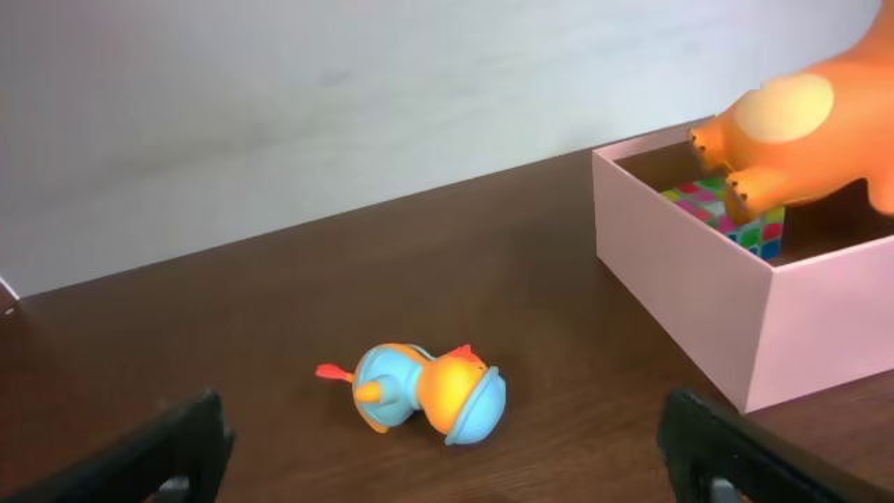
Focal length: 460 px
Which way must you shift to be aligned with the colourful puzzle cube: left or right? right
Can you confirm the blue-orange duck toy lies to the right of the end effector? no
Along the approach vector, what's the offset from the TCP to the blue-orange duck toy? 0.144 meters
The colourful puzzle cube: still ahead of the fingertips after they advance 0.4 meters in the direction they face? no
